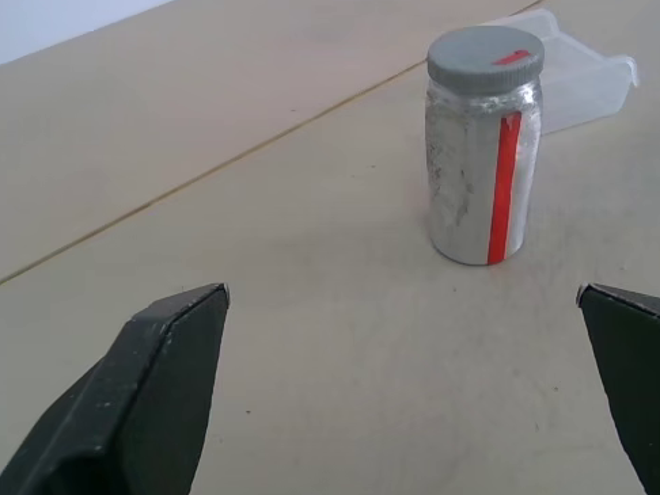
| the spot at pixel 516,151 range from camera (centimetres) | 23.5 |
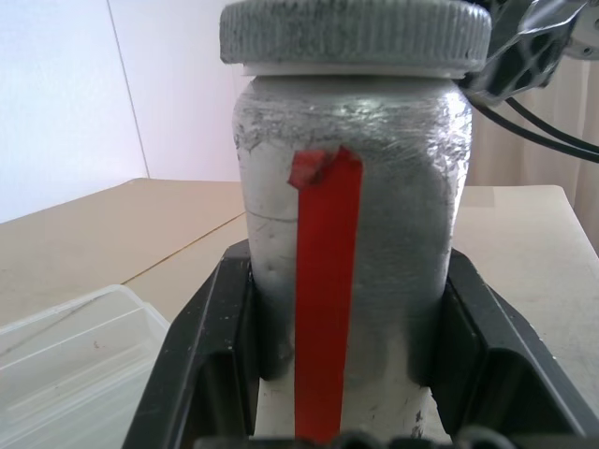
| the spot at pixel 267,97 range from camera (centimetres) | 6.0 |
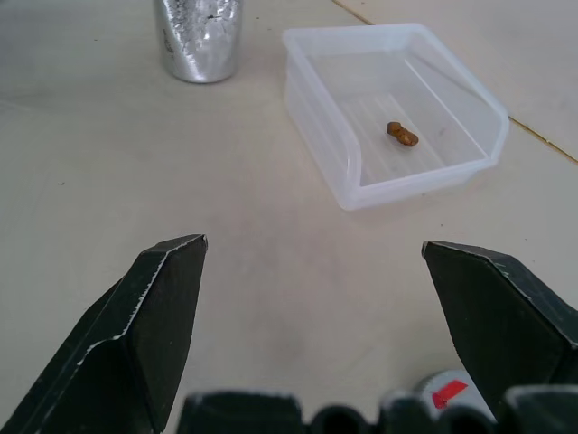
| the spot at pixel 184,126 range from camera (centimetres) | 22.0 |
